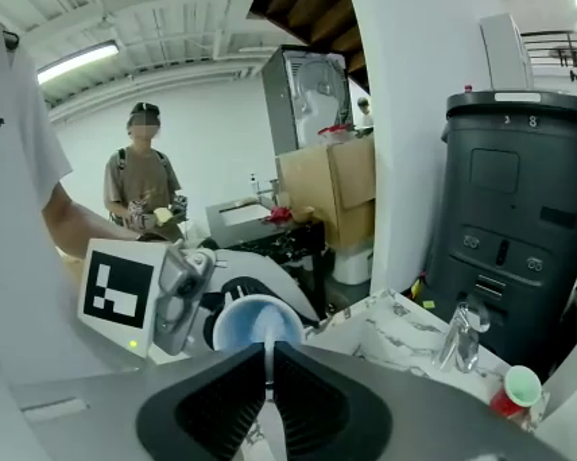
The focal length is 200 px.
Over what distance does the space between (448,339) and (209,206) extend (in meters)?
1.628

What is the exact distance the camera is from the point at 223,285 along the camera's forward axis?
163 millimetres

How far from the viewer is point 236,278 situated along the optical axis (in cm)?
16.5

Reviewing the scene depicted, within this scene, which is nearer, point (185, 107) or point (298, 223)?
point (298, 223)

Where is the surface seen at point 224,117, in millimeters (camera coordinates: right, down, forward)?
(-981, -1790, 2905)

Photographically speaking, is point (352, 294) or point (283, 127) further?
point (283, 127)

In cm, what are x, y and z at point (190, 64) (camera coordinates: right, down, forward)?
(-138.8, -250.2, 235.9)

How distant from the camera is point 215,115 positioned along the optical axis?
284.3 centimetres

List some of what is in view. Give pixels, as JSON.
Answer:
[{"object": "dark bin", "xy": [518, 214]}]

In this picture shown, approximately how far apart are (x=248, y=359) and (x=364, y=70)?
2.868 meters

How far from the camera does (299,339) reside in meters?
0.150

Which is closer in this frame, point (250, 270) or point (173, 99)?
point (250, 270)

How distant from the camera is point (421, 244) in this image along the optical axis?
95.7 centimetres

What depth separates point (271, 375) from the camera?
0.097 m

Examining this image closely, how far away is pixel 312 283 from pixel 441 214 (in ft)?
2.875

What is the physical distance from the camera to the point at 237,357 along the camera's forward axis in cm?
8.6

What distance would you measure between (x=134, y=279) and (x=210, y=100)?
11.597ft

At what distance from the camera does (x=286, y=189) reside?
1219mm
